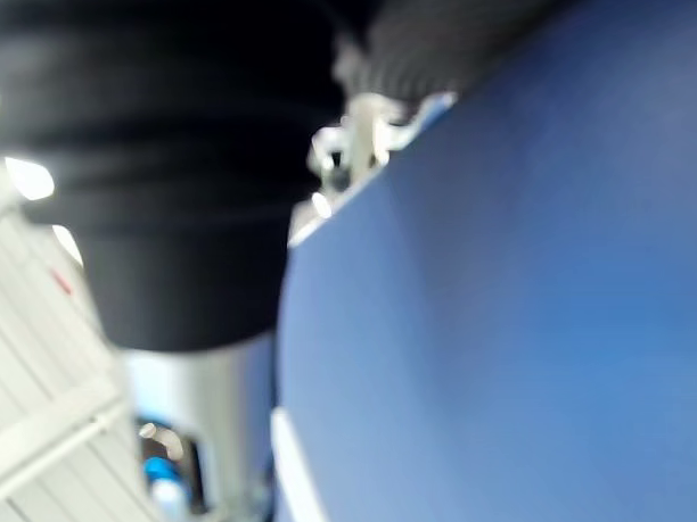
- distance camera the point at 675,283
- 132 mm from the camera.
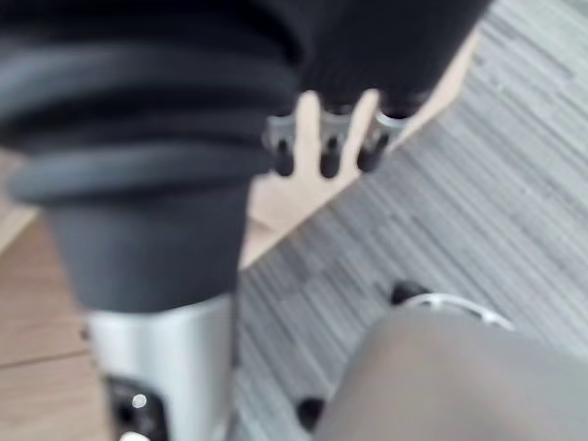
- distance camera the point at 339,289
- 622 mm from the camera.
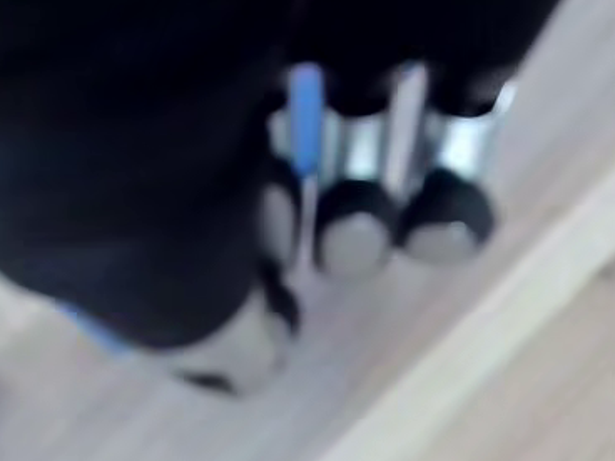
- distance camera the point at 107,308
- 70 mm from the camera.
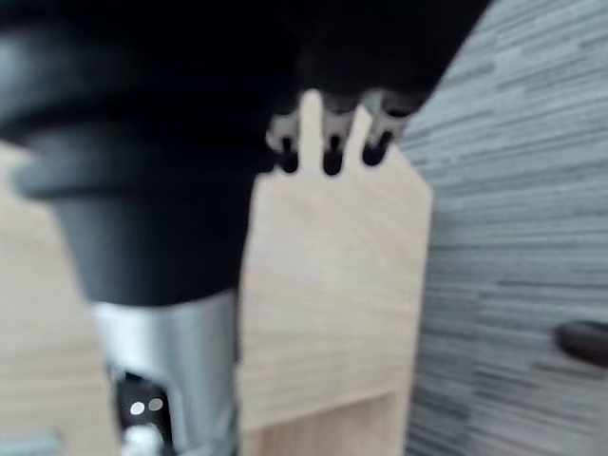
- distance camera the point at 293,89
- 78 mm from the camera.
